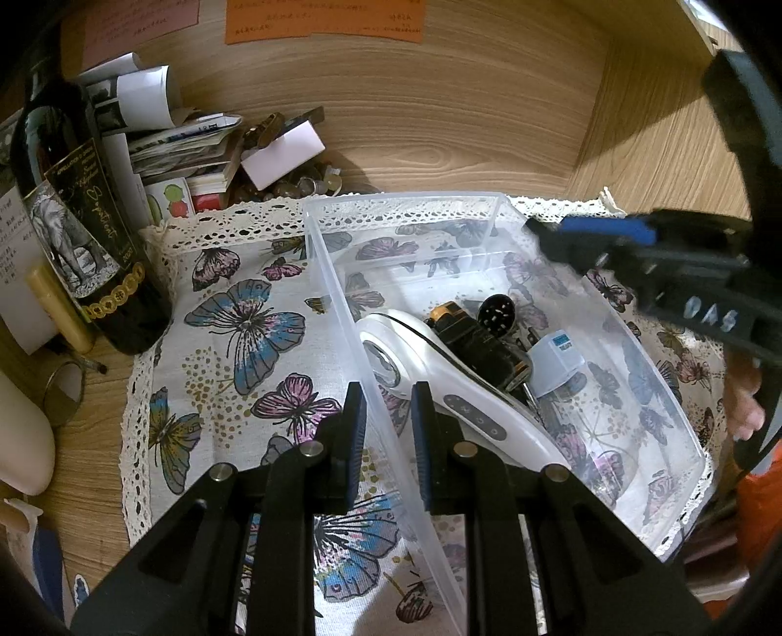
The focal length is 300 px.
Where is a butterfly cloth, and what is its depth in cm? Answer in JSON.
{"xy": [244, 322], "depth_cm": 19.8}
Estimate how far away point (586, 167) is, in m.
0.381
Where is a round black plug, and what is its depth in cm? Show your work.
Location: (500, 310)
Opposite edges: (484, 300), (512, 329)
Apparent span = √((512 - 484)² + (329 - 300)²) = 40 px
Actual span ≈ 3.0 cm
Depth = focal length · actual span / apparent span = 300 · 3.0 / 40 = 22.5 cm
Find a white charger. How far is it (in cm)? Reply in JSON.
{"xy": [557, 359], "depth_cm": 16.5}
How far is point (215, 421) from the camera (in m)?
0.150
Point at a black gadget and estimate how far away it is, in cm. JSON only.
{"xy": [479, 342], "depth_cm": 18.4}
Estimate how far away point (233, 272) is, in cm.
22.6
